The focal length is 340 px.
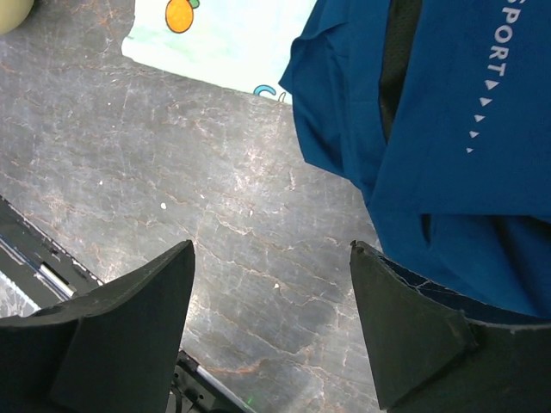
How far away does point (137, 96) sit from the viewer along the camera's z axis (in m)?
0.373

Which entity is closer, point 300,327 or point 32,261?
point 300,327

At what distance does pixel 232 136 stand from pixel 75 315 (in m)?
0.284

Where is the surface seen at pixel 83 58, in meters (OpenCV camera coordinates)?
(-0.226, -0.177, 0.392)

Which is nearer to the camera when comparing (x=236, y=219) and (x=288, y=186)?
(x=288, y=186)

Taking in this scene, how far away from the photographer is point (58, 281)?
0.479 m

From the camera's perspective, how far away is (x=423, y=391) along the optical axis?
0.077 metres

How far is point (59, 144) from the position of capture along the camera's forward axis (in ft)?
1.419

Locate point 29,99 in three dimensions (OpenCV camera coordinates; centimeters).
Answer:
(-32.5, -14.3, 43.9)

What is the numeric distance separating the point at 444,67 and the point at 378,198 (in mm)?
79

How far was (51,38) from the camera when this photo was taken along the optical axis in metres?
0.407

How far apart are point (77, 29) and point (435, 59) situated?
0.402 m

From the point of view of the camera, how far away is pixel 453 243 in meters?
0.219

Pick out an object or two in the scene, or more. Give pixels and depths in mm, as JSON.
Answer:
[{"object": "blue sport garment", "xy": [464, 129], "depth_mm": 178}]

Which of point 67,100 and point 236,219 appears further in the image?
point 67,100

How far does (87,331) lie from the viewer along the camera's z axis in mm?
64

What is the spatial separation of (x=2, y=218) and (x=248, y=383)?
44.1cm

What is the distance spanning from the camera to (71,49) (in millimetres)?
397
